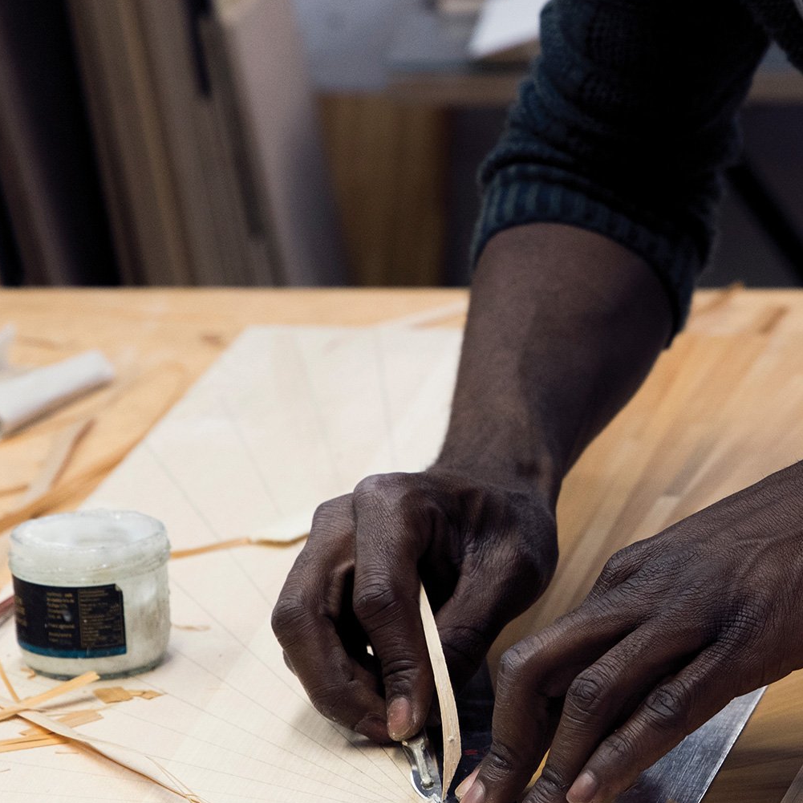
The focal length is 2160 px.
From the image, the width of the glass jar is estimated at 7.3 centimeters.
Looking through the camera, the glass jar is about 101.5 centimeters away.
